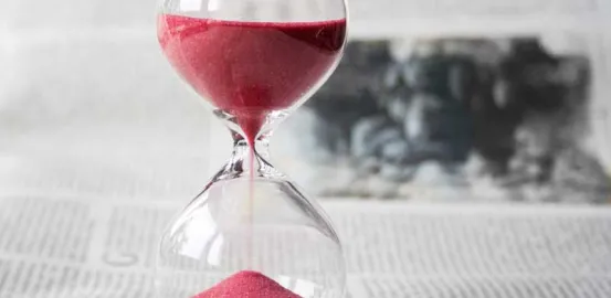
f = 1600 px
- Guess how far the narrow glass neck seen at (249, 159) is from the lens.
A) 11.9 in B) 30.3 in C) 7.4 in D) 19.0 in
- D
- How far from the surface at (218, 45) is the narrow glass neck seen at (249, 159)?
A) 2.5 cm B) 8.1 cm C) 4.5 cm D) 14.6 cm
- C
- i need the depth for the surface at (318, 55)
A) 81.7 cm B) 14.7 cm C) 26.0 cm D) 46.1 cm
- D
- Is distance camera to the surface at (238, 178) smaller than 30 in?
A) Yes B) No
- A
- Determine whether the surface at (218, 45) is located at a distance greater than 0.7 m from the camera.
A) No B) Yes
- A
